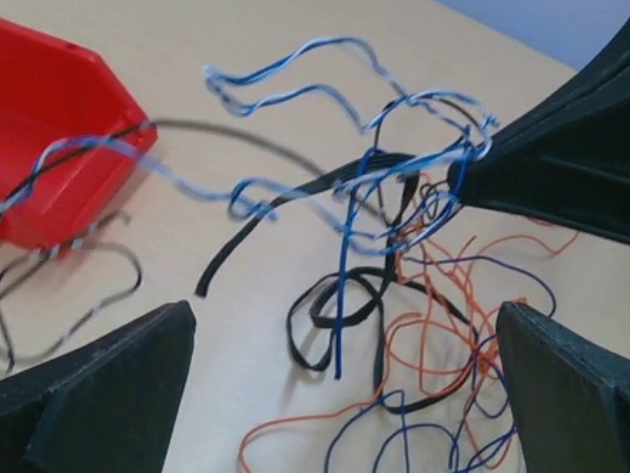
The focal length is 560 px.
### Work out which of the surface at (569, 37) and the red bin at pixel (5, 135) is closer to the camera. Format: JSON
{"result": "red bin at pixel (5, 135)"}

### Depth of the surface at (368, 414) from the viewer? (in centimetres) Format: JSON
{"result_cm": 34.3}

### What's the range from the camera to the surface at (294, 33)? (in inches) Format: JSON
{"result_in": 22.5}

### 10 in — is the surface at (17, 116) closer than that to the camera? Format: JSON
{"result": false}

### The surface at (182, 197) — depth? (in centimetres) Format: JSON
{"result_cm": 41.9}

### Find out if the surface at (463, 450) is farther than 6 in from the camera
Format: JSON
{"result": true}

